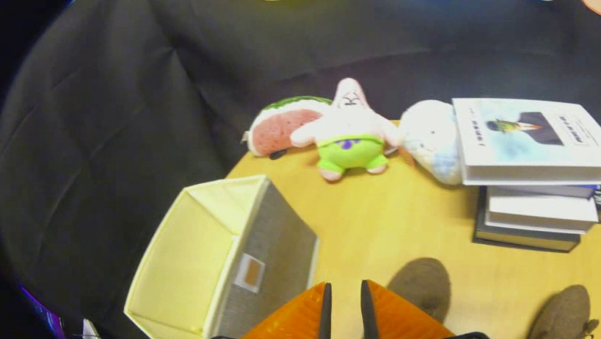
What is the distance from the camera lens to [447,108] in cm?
35.4

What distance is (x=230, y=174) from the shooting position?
2.385 ft

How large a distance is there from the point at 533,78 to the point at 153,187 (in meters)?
1.25

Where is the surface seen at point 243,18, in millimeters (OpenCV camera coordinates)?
(-200, -520, 580)

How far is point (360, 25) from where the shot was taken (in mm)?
465

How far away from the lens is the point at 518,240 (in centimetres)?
20.4

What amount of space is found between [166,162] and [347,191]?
77.8cm

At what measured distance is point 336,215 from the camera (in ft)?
1.36

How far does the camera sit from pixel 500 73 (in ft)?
1.19

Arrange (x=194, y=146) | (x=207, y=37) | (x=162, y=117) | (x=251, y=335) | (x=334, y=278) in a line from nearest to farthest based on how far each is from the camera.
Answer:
(x=251, y=335), (x=334, y=278), (x=207, y=37), (x=162, y=117), (x=194, y=146)

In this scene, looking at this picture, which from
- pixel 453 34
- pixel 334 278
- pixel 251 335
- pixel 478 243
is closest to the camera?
pixel 251 335

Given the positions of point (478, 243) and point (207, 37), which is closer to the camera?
point (478, 243)

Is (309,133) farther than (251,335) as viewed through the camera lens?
Yes

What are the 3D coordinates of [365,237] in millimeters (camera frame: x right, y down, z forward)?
(99, 122, 352)

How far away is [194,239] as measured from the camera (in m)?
0.38

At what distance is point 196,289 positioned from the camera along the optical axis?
1.110 feet

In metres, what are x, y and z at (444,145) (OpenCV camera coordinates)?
(0.213, -0.046, 0.315)

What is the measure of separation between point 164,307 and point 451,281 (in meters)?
0.42

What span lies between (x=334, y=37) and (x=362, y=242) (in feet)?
1.78

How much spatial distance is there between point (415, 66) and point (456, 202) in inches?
14.88

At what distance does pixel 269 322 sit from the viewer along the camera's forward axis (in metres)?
0.09

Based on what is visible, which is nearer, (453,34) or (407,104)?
(453,34)

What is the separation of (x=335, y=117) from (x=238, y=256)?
1.130 ft
